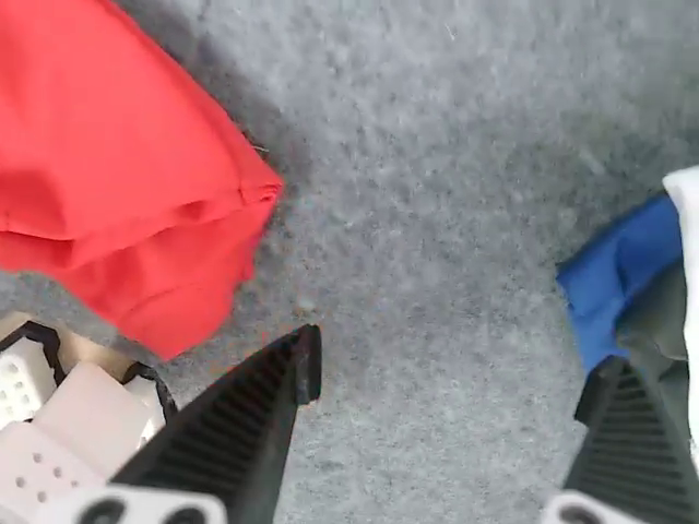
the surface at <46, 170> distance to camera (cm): 20.3
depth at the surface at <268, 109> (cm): 20.3
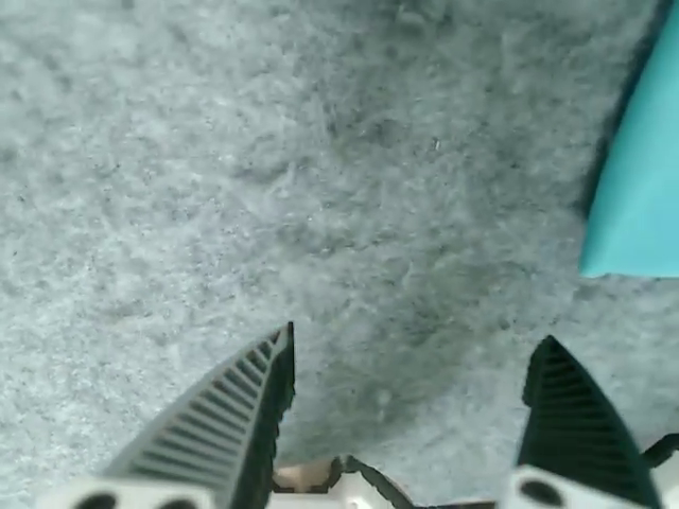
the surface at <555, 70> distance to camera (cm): 13.1
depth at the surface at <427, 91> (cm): 13.6
